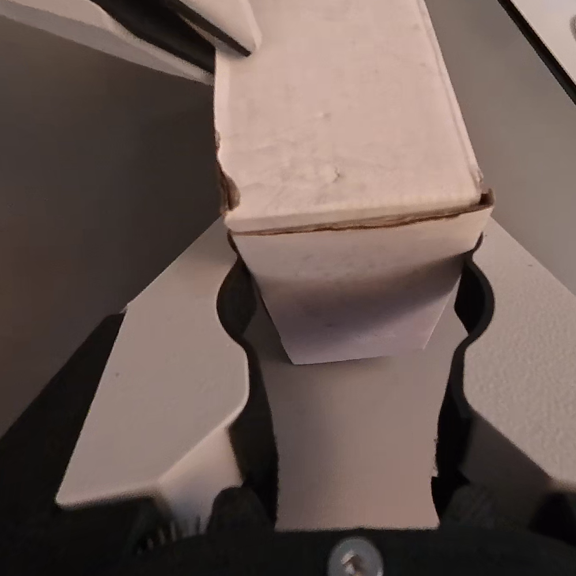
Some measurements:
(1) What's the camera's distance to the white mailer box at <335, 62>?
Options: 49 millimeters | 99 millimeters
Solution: 99 millimeters
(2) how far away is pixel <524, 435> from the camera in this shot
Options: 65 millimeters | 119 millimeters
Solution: 65 millimeters
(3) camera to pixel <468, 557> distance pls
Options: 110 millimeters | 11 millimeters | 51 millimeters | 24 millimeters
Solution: 51 millimeters
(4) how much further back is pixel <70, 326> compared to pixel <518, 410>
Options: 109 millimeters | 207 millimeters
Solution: 109 millimeters
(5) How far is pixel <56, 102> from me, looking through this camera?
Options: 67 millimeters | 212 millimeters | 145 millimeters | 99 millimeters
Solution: 212 millimeters
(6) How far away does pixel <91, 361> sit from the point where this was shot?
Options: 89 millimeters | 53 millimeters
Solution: 89 millimeters
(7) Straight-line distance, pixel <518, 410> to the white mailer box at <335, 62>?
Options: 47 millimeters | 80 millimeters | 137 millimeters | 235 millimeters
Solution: 80 millimeters
